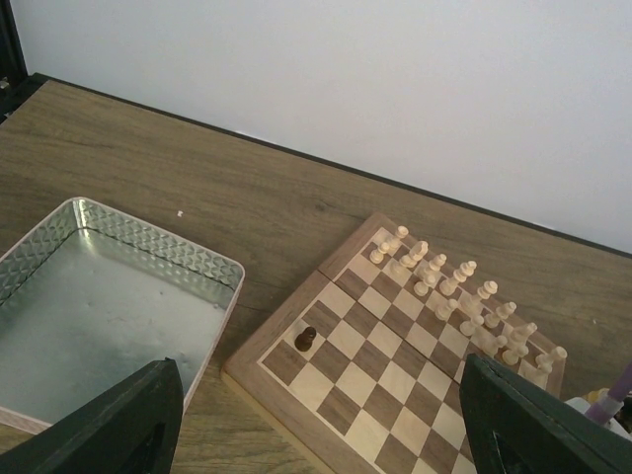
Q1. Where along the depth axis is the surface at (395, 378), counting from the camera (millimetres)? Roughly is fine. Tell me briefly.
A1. About 366mm from the camera.

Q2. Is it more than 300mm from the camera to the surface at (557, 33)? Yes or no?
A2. yes

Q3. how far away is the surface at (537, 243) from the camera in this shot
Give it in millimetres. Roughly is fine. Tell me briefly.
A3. 633mm.

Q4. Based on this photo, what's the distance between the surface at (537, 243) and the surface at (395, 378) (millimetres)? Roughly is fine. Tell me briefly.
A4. approx 412mm

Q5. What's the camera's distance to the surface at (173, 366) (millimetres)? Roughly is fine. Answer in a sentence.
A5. The camera is 91mm from the surface at (173, 366).

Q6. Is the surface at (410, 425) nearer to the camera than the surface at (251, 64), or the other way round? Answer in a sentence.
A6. The surface at (410, 425) is closer to the camera.

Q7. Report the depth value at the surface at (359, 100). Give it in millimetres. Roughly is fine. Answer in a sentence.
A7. The surface at (359, 100) sits about 534mm away.

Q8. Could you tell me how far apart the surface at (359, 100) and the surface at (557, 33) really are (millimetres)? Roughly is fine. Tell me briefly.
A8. Somewhere around 248mm.

